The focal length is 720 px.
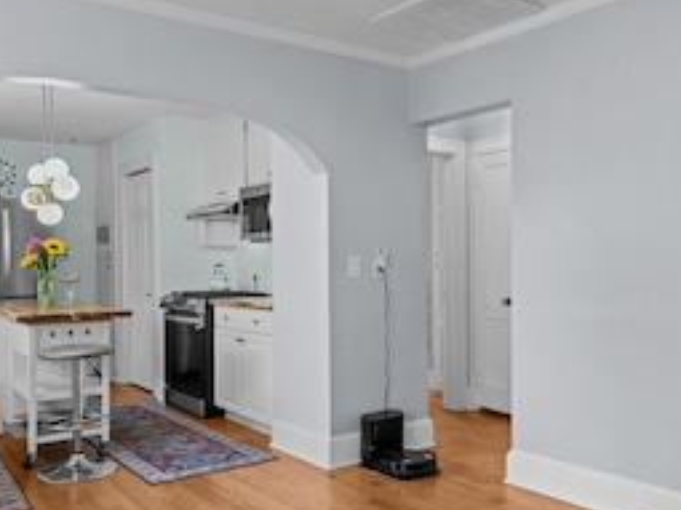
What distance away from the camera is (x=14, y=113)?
662cm

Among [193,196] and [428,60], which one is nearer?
[428,60]

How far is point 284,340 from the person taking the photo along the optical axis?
4797 mm

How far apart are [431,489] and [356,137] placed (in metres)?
2.16

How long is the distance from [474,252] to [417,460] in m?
2.55

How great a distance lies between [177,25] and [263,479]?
2552 millimetres

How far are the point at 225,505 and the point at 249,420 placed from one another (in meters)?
1.70

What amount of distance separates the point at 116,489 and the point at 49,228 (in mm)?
4520

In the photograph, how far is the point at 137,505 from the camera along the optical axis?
3.70 m

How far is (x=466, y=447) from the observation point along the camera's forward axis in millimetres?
4892

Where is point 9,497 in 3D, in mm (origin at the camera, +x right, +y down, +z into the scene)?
(-1753, 1304, 3868)

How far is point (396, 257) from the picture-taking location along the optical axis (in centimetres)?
469

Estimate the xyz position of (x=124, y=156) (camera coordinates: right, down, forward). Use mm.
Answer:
(-2267, -1030, 7783)

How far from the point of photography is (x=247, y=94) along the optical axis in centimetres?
408

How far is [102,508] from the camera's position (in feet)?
12.0

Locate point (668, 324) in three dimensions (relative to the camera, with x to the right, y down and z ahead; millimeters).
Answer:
(1531, 327, 3227)

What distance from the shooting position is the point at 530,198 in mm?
3927

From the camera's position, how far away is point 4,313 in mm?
5068

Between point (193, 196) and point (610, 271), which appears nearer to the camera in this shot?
point (610, 271)

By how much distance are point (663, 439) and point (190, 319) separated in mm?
3900

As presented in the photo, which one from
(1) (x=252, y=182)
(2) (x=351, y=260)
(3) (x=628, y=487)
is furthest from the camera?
(1) (x=252, y=182)

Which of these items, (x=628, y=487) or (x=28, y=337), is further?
(x=28, y=337)

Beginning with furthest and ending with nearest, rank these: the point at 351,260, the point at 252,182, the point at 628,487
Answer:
the point at 252,182
the point at 351,260
the point at 628,487
